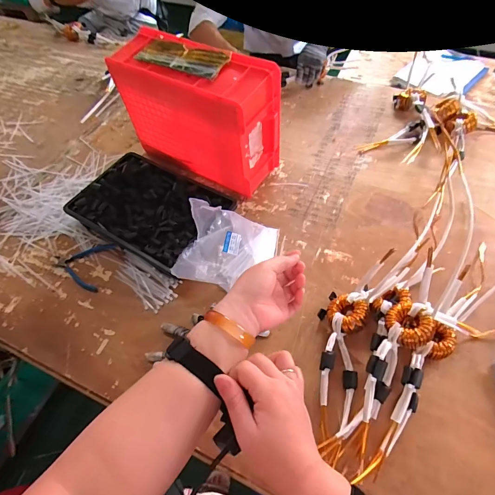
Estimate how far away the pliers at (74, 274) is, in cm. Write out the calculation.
Opposite edges: (111, 243), (89, 291)
Actual size across the line of sight ≈ 12.9 cm
Apparent size = √((111 - 89)² + (291 - 243)²) = 53 px
Focal length ≈ 330 px
Distance = focal length · actual size / apparent size = 330 · 12.9 / 53 = 80.3 cm
